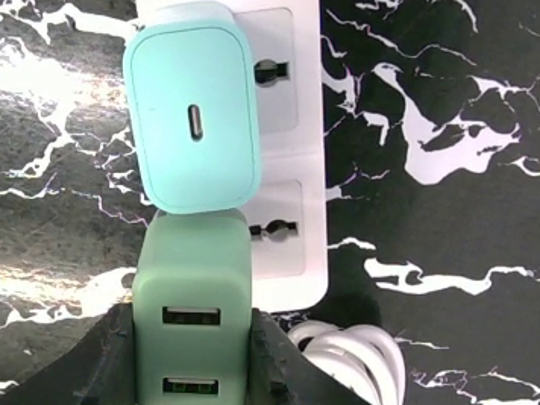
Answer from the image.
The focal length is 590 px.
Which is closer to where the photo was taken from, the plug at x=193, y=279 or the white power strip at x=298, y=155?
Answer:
That would be the plug.
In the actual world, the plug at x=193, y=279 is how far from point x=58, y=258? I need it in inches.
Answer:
Best guess: 4.6 in.
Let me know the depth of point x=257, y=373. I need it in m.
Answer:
It's about 0.122 m away.
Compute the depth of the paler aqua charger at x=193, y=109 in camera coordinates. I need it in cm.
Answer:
Looks like 13.0 cm.
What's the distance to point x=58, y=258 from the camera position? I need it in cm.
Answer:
It's 21.9 cm away.
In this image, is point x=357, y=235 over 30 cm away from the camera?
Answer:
nope
